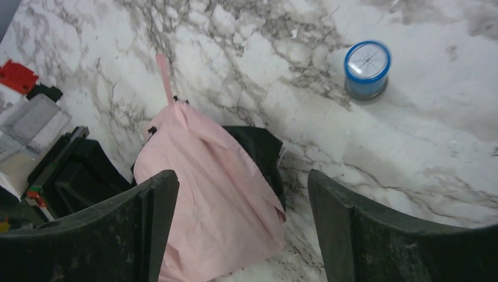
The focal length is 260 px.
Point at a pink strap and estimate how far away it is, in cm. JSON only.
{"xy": [160, 57], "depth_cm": 30.4}
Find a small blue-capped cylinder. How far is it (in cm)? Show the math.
Pixel: (367, 61)
Endpoints: (345, 70), (388, 70)
Span in pixels = 388 - 345 = 43 px
Physical span: about 2.5 cm
Distance = focal length * physical span / span in pixels = 260 * 2.5 / 43 = 15.1 cm
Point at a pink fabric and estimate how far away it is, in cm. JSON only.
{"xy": [229, 217], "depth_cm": 18.5}
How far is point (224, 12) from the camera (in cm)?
27.6
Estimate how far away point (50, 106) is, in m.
0.17
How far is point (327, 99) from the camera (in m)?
0.23
